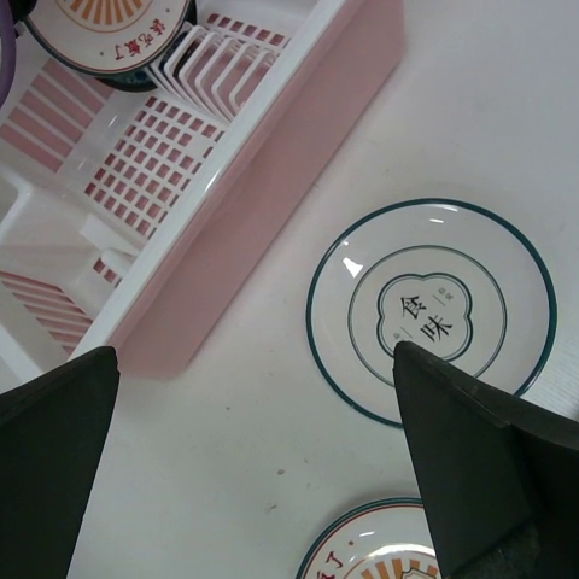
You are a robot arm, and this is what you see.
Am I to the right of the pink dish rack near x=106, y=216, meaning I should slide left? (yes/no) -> yes
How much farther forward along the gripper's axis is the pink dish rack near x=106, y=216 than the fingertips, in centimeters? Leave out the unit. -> 30.7
